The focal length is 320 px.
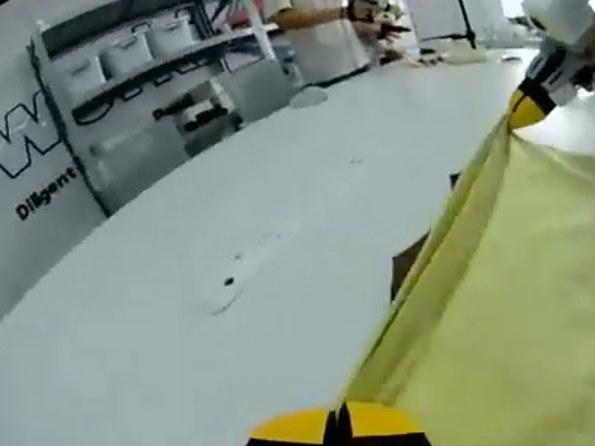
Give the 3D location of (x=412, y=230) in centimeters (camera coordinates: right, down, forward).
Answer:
(9.1, 0.5, 24.1)

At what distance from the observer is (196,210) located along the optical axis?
46.0cm

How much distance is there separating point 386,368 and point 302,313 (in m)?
0.083

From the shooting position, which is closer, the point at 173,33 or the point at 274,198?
the point at 274,198

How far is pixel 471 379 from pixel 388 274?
101 millimetres

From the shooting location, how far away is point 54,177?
1790mm

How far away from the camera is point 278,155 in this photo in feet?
1.790

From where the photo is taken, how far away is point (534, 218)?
0.192 metres

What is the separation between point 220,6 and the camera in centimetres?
249.1

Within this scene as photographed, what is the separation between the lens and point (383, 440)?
0.072 metres

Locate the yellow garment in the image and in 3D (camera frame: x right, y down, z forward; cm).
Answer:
(567, 340), at (13.5, 5.4, 10.9)

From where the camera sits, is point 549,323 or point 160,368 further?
point 160,368

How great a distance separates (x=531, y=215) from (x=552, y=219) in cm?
1.8

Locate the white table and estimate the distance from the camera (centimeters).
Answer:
(161, 355), 21.9 centimeters

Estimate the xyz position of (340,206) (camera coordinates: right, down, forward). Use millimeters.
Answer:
(42, -17, 313)

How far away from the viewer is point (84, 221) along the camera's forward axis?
1980mm

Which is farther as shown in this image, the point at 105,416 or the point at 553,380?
the point at 105,416

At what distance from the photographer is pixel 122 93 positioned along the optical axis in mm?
2070

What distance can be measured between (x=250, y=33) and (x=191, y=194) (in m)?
2.075
